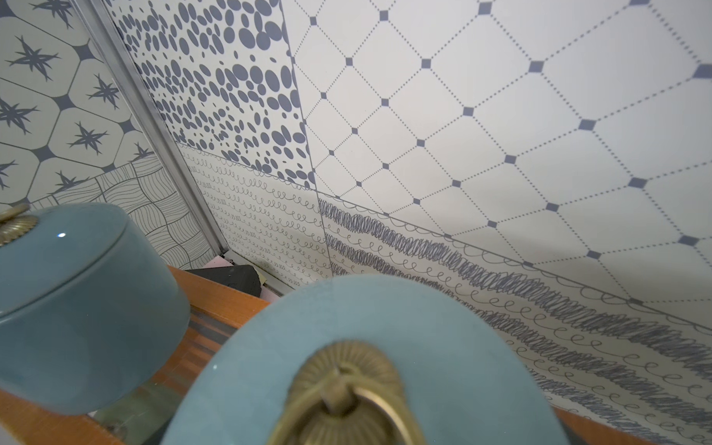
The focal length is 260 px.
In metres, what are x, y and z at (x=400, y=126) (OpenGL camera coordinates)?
(0.038, 0.077, -0.220)

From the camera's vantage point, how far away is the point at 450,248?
25.9cm

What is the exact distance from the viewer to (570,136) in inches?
6.24

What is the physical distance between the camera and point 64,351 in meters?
0.113

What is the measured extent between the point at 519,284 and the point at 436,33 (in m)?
0.203

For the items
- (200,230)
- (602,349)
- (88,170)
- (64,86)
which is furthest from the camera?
(200,230)

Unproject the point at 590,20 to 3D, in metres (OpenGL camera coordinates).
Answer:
(0.119, 0.096, -0.129)

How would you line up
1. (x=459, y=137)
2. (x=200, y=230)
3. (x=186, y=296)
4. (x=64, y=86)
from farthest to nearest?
(x=200, y=230) → (x=64, y=86) → (x=459, y=137) → (x=186, y=296)

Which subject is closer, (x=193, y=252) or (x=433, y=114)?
(x=433, y=114)

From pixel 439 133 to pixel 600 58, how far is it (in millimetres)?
95

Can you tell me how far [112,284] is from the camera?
0.394 ft

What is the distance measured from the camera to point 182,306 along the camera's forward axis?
0.164 m

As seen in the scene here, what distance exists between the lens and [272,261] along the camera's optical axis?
1.829ft

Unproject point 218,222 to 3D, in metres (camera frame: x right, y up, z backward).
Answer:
(-0.329, 0.002, -0.625)

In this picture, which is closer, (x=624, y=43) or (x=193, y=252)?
(x=624, y=43)

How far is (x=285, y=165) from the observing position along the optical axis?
1.137 ft

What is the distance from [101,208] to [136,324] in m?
0.059

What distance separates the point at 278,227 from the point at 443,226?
0.301 m

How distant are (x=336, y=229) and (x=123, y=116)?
17.76 inches

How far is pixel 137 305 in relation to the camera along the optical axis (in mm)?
132

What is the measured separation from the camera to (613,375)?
229mm

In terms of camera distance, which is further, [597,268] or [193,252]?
[193,252]

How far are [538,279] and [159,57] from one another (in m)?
0.554
